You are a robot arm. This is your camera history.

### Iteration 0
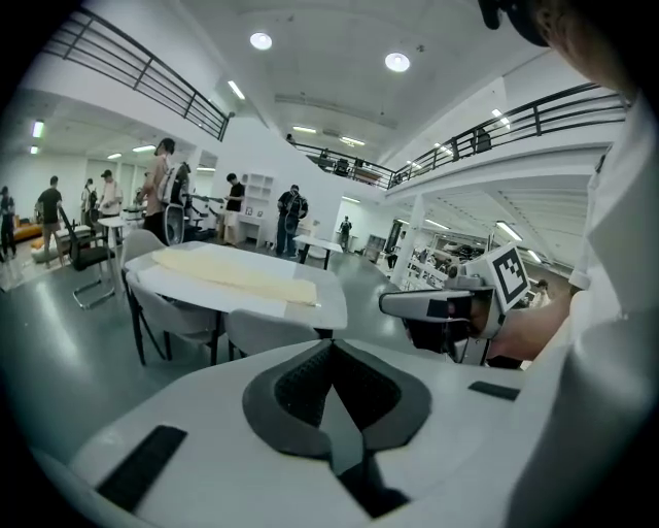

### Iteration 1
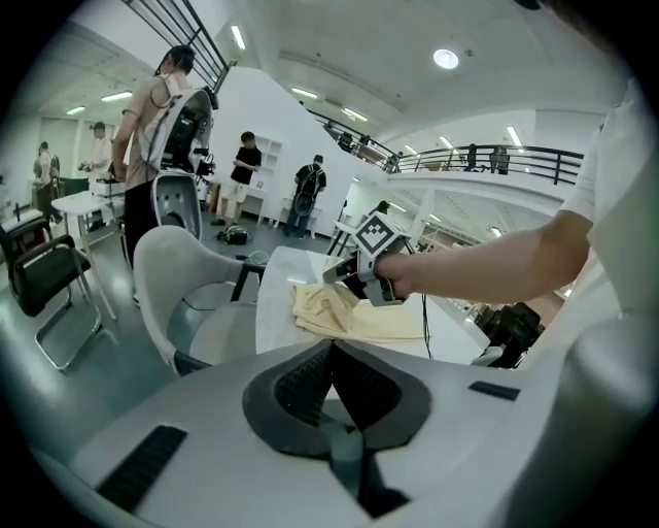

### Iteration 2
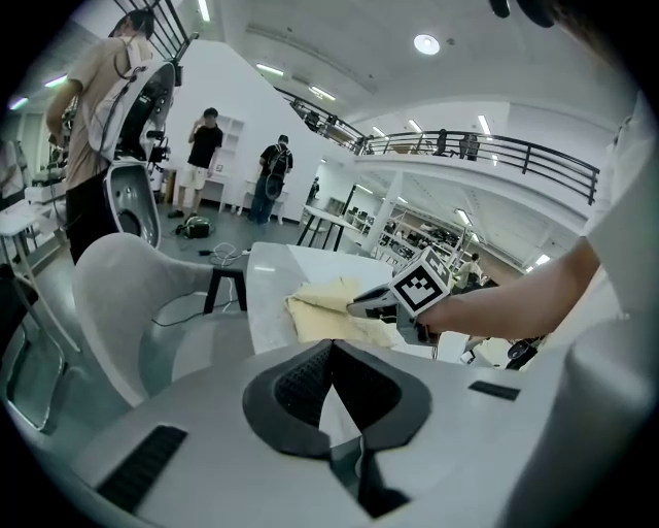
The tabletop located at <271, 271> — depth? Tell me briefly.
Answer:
Estimated at 0.45 m.
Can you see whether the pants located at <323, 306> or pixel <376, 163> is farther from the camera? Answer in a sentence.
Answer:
Pixel <376, 163> is deeper.
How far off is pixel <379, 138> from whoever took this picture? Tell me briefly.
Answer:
Approximately 4.53 m.
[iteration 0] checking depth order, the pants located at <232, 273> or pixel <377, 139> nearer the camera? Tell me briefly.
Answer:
The pants located at <232, 273>.
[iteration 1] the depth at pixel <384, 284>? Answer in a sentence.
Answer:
It's about 0.27 m away.
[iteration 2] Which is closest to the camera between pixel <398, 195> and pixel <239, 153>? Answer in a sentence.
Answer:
The closer one is pixel <239, 153>.
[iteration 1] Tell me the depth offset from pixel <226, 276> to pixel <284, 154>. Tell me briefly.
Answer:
Roughly 2.52 m farther from the camera.
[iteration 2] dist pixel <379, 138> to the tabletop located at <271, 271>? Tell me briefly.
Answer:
Straight line: 6.29 m.
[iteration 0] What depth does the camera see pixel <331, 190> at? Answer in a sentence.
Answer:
The depth is 4.20 m.
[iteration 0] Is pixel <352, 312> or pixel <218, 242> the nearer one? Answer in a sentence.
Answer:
That's pixel <352, 312>.
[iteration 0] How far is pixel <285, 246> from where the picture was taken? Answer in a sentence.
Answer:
It's 3.80 m away.
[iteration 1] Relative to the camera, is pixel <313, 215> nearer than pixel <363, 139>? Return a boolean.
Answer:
True
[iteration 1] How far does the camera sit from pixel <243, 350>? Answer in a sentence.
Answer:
It's roughly 0.48 m from the lens.
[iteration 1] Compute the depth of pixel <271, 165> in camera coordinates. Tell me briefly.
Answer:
3.16 m or so.
